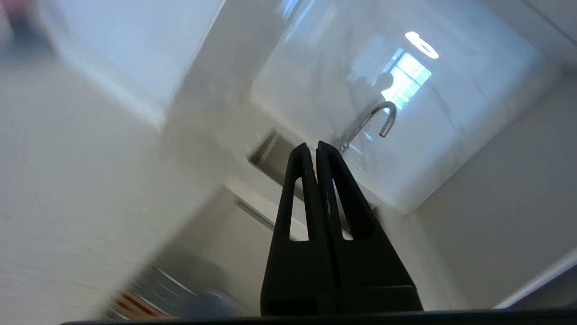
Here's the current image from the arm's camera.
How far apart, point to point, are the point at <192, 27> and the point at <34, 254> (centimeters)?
38.4 centimeters
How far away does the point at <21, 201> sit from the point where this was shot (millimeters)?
309 millimeters
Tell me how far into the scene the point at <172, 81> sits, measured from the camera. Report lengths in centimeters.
53.4 centimeters
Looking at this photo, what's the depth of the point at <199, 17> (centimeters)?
47.7 centimeters
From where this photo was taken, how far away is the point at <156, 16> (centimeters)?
48.8 centimeters
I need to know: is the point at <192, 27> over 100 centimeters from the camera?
no
